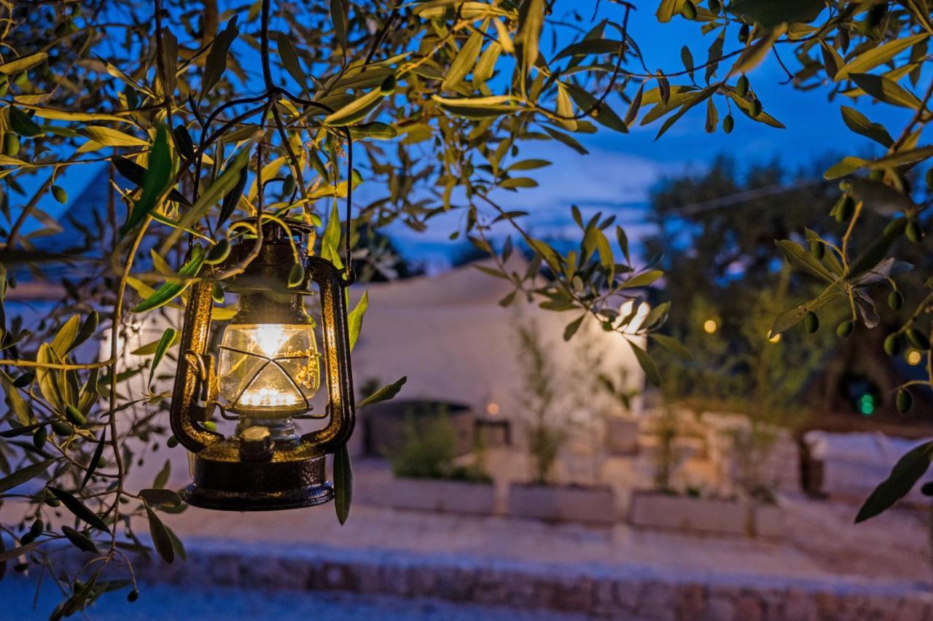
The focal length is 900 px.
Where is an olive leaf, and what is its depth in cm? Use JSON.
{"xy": [151, 181], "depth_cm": 55.8}
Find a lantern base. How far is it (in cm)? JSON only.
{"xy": [257, 478], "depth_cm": 76.2}
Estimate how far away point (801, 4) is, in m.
0.55
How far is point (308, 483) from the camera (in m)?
0.79
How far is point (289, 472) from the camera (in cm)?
77.5
